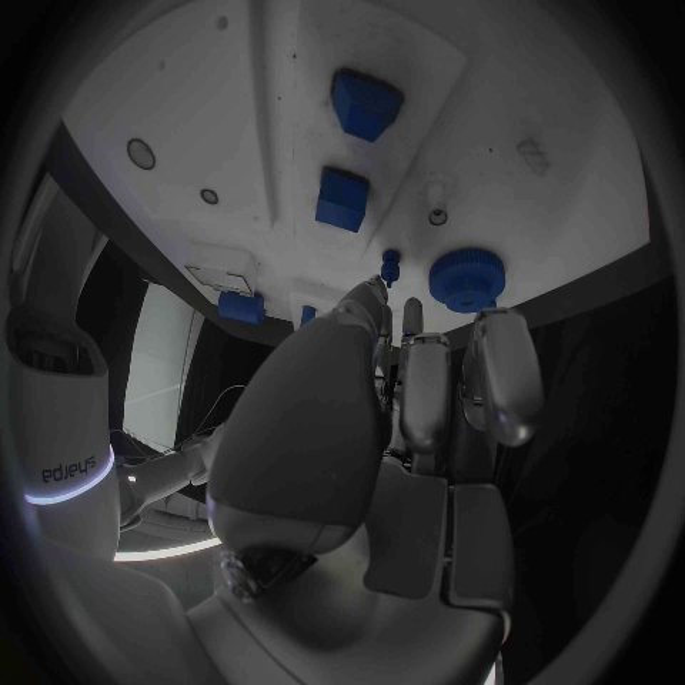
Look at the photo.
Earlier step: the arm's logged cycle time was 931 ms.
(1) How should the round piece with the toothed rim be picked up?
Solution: Grip it by opposite sides of its rim.
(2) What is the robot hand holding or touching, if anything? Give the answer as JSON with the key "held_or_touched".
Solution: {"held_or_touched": "a small peg-like piece at the fingertips"}
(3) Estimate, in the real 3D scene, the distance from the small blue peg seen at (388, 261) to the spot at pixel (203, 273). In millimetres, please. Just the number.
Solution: 170
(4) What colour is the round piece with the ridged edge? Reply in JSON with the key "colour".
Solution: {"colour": "blue"}
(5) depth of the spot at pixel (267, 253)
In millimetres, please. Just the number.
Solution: 150
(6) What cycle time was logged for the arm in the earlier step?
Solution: 931 ms
